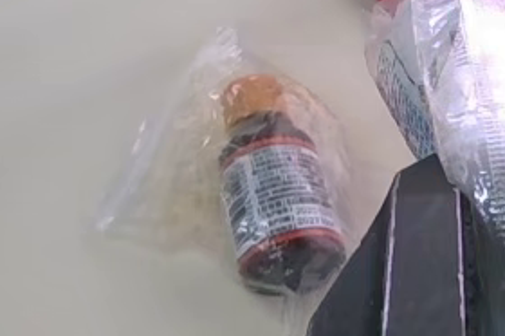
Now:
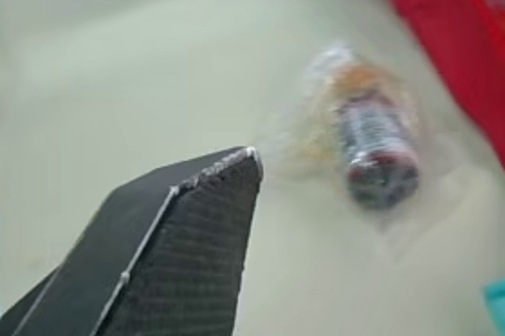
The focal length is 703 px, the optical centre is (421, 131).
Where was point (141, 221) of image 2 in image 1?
on the gripper
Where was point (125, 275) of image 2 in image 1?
on the gripper
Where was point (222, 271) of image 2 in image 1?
on the gripper
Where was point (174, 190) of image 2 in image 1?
on the gripper
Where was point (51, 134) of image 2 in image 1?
out of view
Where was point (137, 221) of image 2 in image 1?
on the gripper
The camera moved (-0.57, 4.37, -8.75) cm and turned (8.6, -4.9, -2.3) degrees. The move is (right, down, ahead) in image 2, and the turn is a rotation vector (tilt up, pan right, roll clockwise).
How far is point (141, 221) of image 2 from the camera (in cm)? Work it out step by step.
Same point in image 1: it moves with the camera, so can't triangulate
Estimated depth ≈ 7.1 cm
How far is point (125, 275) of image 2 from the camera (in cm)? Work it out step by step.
Same point in image 1: it moves with the camera, so can't triangulate
Estimated depth ≈ 6.4 cm
